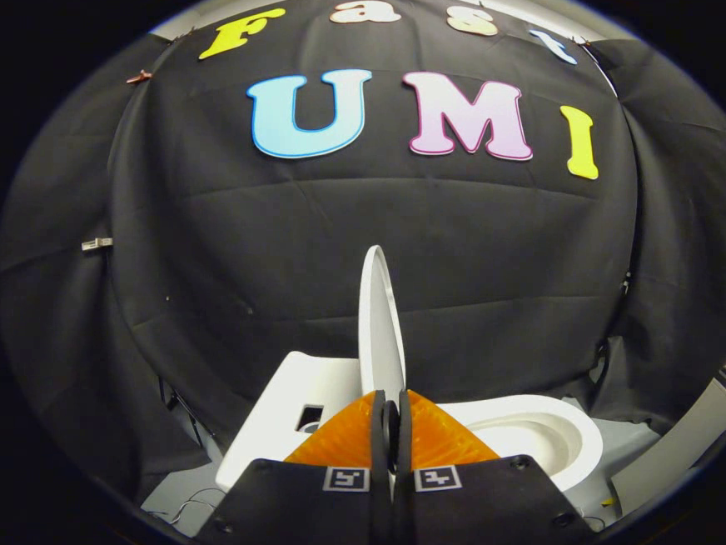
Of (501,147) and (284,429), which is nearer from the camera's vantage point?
(284,429)

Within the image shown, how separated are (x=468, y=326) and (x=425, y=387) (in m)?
0.278

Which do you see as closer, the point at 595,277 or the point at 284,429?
the point at 284,429

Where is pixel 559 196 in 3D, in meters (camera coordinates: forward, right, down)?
(0.652, 0.595, -0.284)

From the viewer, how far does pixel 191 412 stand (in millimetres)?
767

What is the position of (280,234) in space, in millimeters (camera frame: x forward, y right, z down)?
(654, -205, -109)

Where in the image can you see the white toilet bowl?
(549, 442)

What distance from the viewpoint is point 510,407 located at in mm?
478

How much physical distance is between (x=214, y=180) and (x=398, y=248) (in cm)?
52.9

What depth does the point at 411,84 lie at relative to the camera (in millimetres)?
564

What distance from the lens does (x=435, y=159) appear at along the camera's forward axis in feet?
2.064

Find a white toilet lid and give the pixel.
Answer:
(380, 317)

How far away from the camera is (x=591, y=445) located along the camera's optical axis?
29.3 centimetres

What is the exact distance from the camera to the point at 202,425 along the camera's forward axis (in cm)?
78.9

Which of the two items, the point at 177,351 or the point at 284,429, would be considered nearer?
the point at 284,429

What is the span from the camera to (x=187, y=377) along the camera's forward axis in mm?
732

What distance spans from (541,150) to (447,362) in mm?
817

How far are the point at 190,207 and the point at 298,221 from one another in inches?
12.39

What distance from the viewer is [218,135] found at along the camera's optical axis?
0.567 meters
